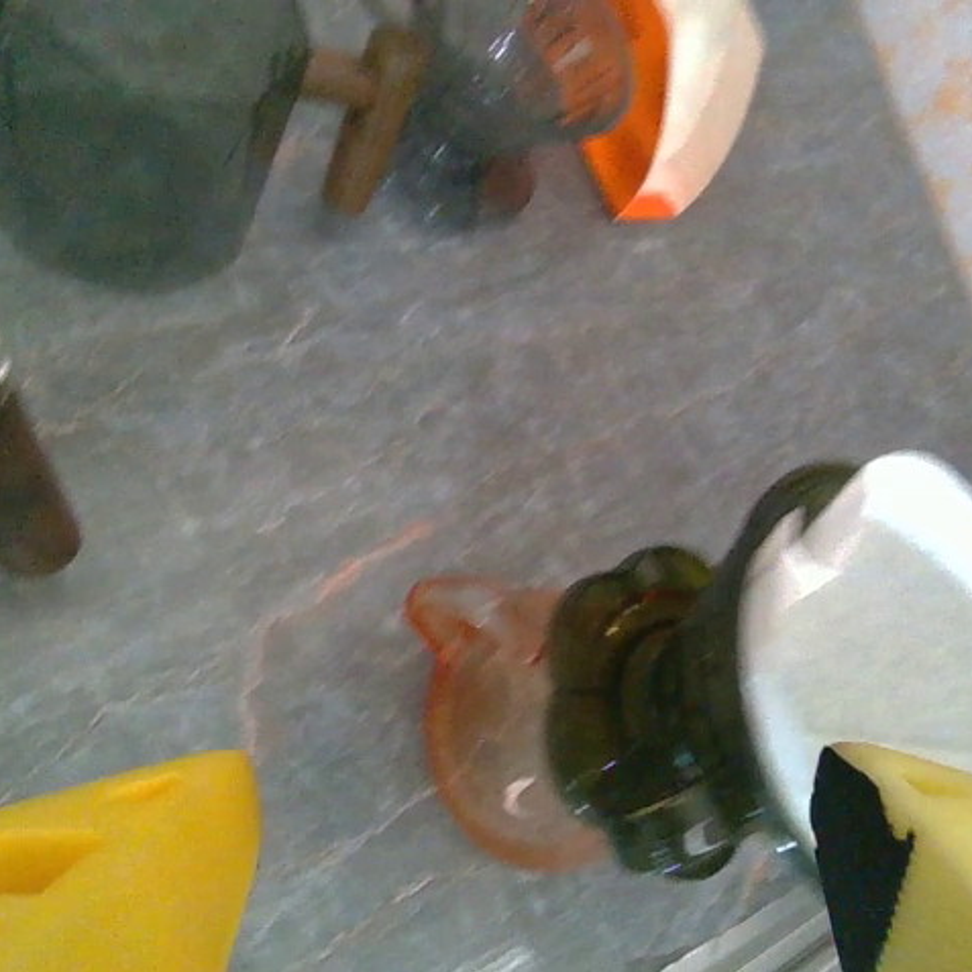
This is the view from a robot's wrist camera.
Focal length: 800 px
State the lateral offset of the orange server near [483, 714] with respect to the gripper tips.
Answer:
left 1.9 cm
What's the approach distance from the fingertips to the orange server near [483, 714]?
Answer:
16.7 cm
